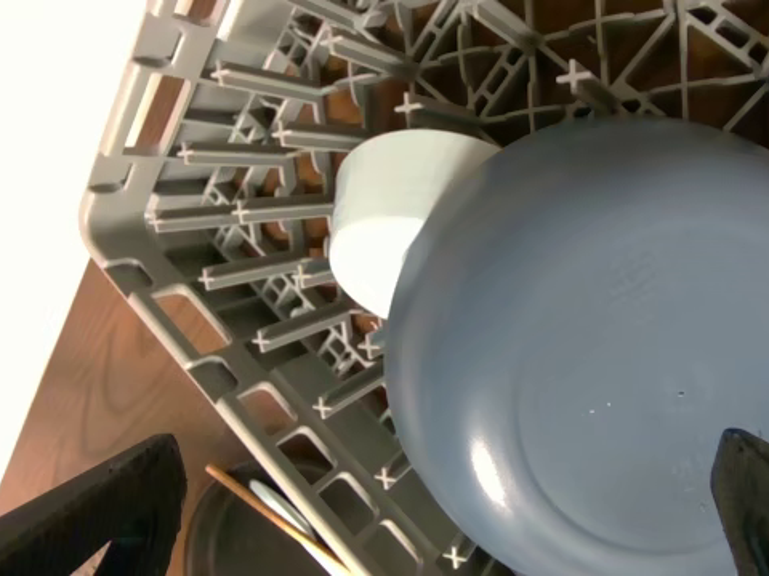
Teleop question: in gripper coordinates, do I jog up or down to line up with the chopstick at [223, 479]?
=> down
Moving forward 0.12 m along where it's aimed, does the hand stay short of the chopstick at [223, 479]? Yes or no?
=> yes
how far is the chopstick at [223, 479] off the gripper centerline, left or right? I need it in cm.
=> left 20.3 cm
